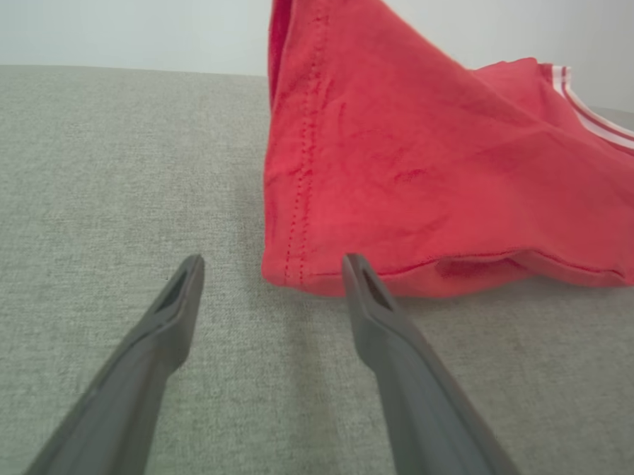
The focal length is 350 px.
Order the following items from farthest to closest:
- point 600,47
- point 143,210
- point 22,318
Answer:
point 600,47, point 143,210, point 22,318

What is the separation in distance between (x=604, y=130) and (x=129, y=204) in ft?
1.388

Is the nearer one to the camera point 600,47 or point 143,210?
point 143,210

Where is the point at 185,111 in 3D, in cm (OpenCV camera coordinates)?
(-10.1, -9.7, 25.3)

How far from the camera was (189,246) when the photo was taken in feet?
0.517

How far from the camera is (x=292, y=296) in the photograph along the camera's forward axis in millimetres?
151

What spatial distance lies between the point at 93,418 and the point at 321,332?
99 mm

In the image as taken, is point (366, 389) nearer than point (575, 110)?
Yes

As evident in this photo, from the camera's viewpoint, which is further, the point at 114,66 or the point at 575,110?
the point at 114,66

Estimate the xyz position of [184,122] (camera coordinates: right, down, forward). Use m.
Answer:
(-0.096, -0.083, 0.238)

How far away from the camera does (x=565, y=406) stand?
15.1 centimetres

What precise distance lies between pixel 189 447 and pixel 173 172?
14.6cm

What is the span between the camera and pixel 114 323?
0.407ft

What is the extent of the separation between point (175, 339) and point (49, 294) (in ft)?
0.293

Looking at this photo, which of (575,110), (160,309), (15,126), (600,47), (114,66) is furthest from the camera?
(600,47)

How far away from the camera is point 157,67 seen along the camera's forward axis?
483 mm

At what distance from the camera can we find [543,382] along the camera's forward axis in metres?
0.155

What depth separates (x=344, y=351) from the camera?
0.460 ft

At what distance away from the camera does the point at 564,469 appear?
0.134m

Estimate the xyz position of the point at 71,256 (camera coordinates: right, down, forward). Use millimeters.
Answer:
(-111, 8, 139)

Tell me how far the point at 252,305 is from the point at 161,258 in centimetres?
4.9

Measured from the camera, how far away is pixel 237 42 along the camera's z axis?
498mm

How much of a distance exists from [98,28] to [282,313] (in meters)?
0.519
